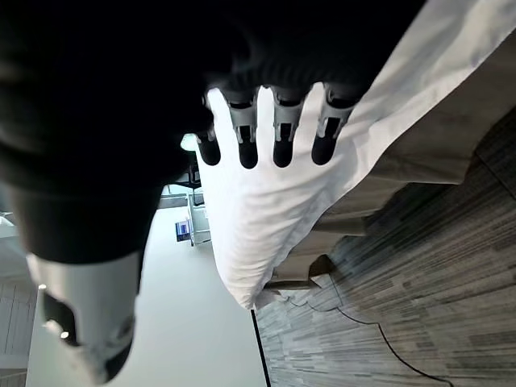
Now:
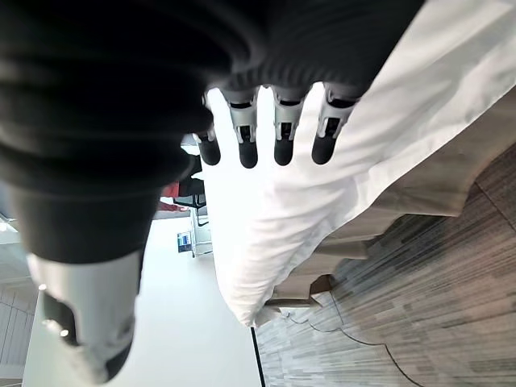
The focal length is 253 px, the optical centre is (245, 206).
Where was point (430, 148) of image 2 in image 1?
[434, 98]
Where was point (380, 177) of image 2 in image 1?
[381, 135]
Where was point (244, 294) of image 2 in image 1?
[243, 276]
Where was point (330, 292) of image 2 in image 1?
[330, 274]
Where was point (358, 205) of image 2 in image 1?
[357, 172]
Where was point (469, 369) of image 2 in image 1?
[469, 343]
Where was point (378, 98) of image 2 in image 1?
hidden
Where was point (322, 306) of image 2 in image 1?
[321, 288]
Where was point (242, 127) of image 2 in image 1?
on the gripper
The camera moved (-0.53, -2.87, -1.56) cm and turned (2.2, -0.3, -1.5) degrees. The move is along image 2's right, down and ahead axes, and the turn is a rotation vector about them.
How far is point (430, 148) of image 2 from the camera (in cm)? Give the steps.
Same point in image 1: (434, 98)
Lens distortion: small
Without the rotation = (434, 98) rotated by (-2.2, 0.3, 1.5) degrees = (436, 114)
Shift in y = 114 − 148 = -34 px
Pixels from centre = 114 − 206 = -92 px
Depth = (focal length × move down − pixels from centre × move ahead) ÷ shift = (253 × (-2.87) − (-92) × (-1.56)) ÷ (-34) = (-726.11 − 143.52) ÷ (-34) = -869.63 ÷ (-34) = 25.6 cm
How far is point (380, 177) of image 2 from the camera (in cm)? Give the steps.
Same point in image 1: (381, 135)
Lens distortion: small
Without the rotation = (381, 135) rotated by (-2.2, 0.3, 1.5) degrees = (383, 149)
Shift in y = 149 − 177 = -28 px
Pixels from centre = 149 − 206 = -57 px
Depth = (focal length × move down − pixels from centre × move ahead) ÷ shift = (253 × (-2.87) − (-57) × (-1.56)) ÷ (-28) = (-726.11 − 88.92) ÷ (-28) = -815.03 ÷ (-28) = 29.1 cm
